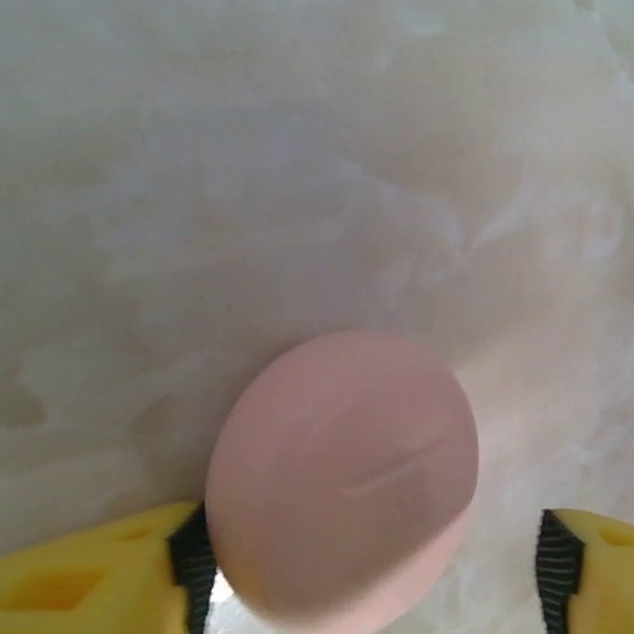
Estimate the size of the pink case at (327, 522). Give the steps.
Physical size ≈ 4.7 cm
Opposite edges: (294, 629), (386, 334)
Size in pixels = √((386 − 294)² + (629 − 334)²) = 309 px
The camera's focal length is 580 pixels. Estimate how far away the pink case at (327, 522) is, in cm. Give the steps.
Depth = focal length × physical size ÷ size in pixels = 580 × 4.7 ÷ 309 = 8.8 cm
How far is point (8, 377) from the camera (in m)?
0.08
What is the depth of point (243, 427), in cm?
8.4
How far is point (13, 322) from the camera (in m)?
0.07
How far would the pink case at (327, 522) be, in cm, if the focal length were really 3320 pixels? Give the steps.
Depth = focal length × physical size ÷ size in pixels = 3320 × 4.7 ÷ 309 = 50.5 cm
